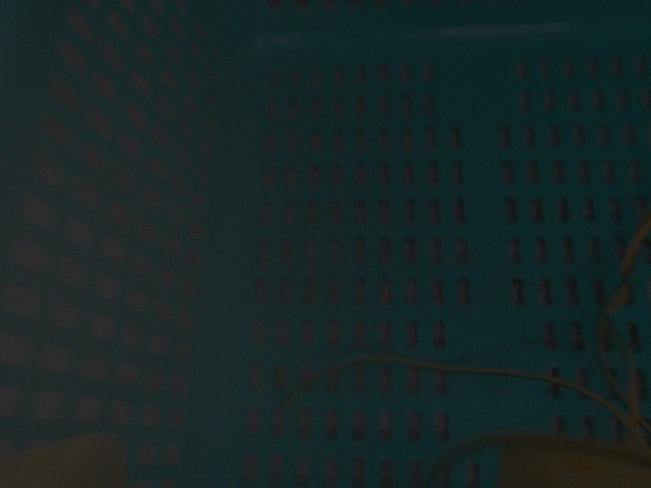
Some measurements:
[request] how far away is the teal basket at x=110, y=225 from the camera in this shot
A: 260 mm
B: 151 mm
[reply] B
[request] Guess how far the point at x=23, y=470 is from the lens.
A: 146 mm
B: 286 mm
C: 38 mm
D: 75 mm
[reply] D
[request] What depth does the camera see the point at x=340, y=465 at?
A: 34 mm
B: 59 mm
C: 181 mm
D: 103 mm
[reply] C
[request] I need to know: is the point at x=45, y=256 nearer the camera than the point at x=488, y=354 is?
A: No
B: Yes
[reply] B
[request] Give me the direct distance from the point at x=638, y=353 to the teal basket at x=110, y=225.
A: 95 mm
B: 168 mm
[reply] B
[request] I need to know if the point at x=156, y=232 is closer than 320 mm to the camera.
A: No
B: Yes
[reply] B
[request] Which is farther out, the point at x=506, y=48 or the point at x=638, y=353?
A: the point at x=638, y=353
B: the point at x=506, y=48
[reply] B
